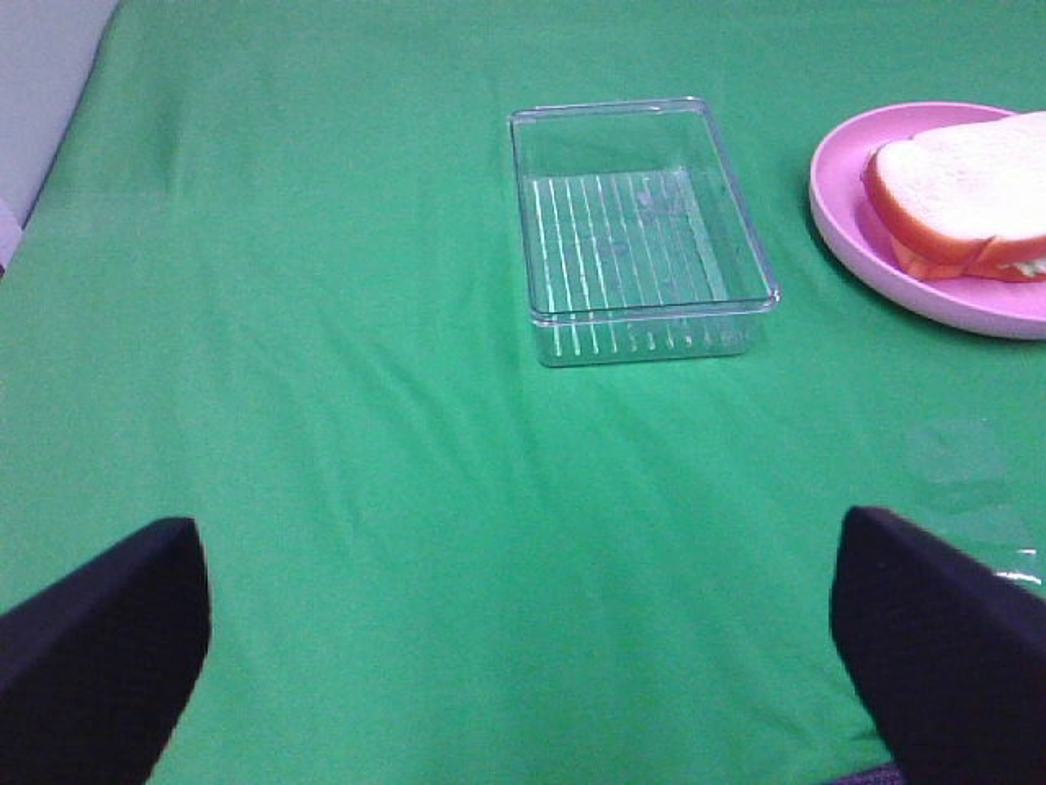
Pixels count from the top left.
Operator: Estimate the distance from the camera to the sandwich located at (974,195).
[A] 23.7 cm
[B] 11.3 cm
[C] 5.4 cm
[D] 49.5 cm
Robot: [D]
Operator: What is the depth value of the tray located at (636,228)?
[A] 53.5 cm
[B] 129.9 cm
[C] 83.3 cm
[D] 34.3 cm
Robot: [A]
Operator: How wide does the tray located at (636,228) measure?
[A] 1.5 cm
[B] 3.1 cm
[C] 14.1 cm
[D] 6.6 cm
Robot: [C]
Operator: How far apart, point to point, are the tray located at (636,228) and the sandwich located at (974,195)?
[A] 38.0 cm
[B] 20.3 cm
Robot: [B]
